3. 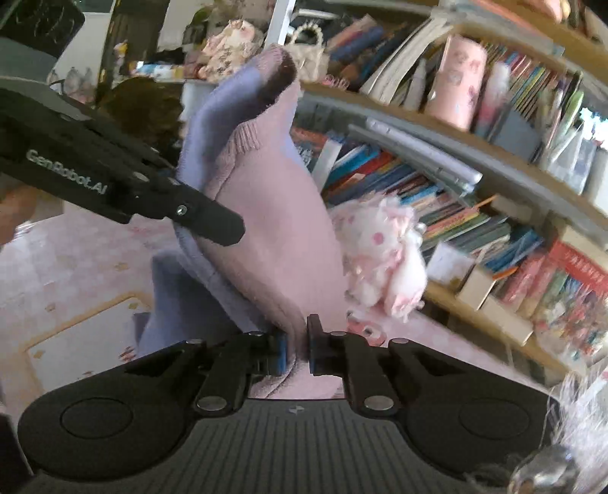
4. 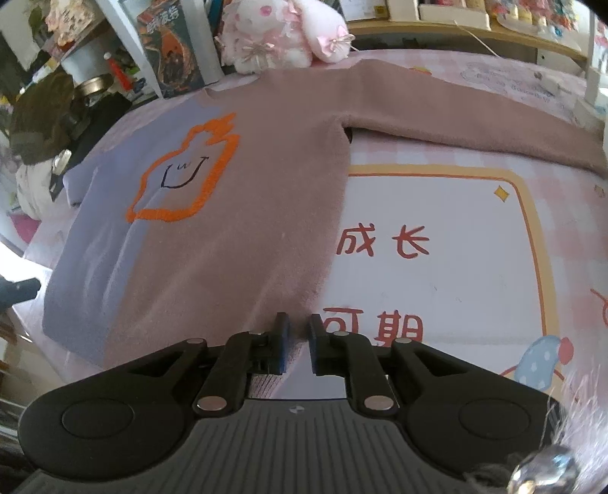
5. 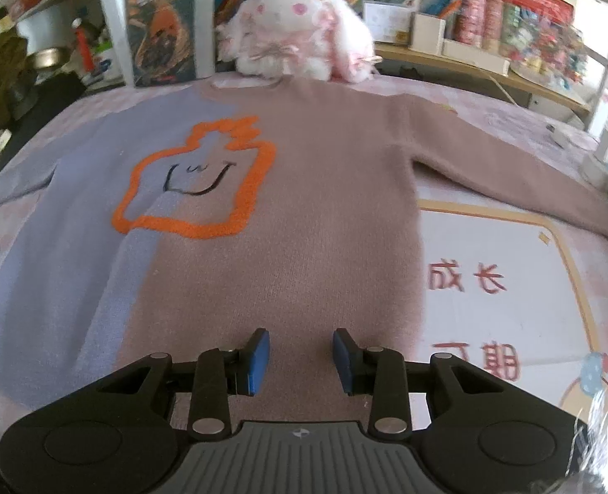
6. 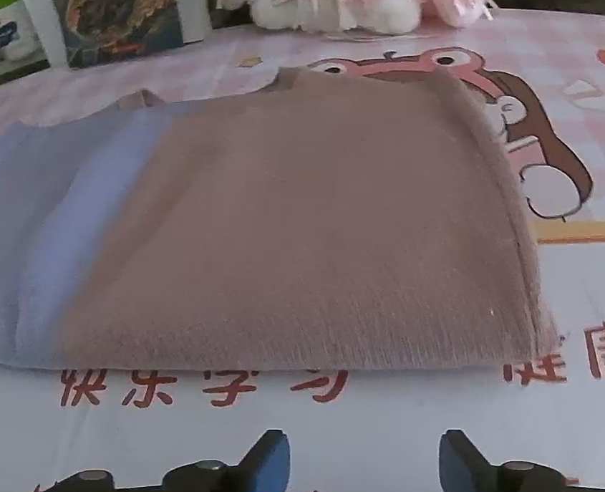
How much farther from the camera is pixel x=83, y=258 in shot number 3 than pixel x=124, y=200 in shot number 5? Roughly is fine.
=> 13 cm
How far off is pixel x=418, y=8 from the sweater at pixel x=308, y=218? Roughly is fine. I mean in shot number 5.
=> Roughly 48 cm
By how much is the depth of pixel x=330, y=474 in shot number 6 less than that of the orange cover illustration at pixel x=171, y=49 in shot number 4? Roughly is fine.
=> 25 cm
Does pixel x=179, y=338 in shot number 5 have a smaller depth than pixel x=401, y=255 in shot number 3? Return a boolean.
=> True
